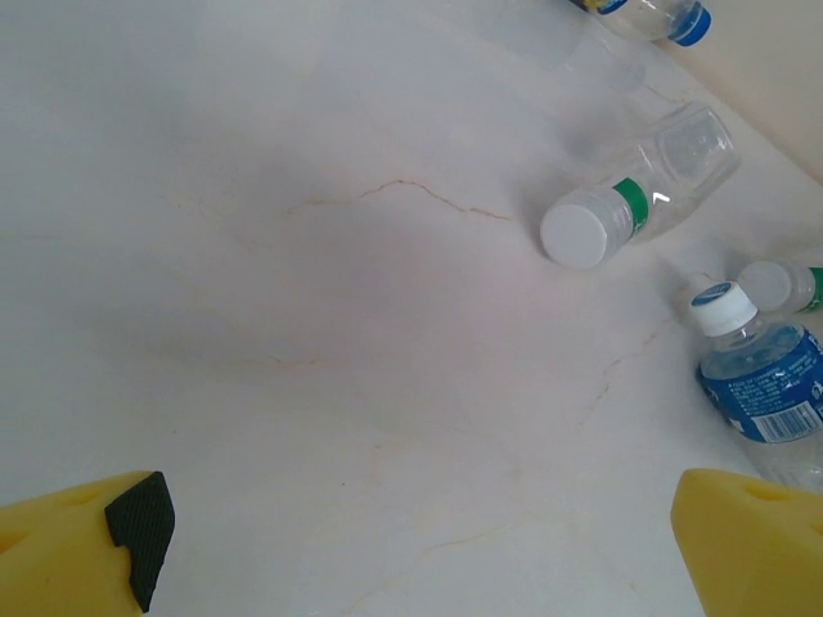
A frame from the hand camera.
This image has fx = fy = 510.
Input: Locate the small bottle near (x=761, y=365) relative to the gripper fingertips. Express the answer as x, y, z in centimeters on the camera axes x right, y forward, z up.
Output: (19.5, 18.7, 0.2)
